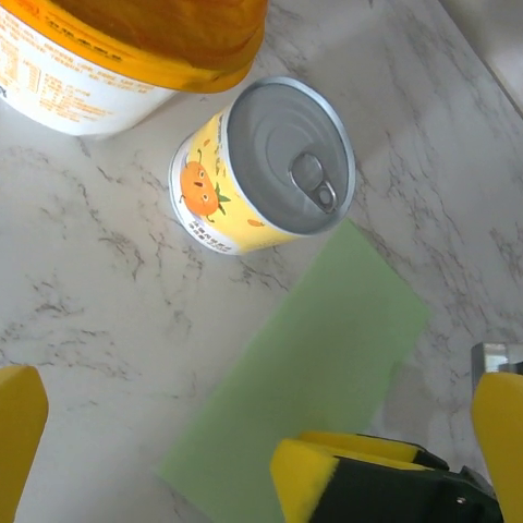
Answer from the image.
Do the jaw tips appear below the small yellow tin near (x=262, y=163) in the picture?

Yes.

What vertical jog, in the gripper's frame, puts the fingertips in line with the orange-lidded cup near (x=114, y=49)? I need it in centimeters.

Up by 6.6 centimeters.

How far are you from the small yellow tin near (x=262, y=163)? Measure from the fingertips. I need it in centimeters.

About 11.4 centimeters.

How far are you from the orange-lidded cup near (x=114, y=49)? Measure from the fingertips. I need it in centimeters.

About 9.6 centimeters.

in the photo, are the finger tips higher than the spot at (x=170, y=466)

Yes.

